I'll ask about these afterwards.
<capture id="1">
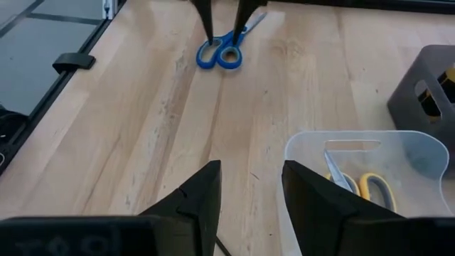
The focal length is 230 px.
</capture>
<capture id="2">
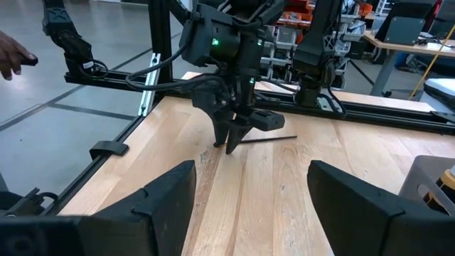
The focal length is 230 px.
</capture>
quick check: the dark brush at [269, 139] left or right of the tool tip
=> right
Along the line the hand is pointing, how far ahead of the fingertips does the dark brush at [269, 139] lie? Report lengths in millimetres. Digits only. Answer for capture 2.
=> 334
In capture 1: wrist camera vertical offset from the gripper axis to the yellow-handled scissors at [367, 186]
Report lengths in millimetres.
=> down by 85
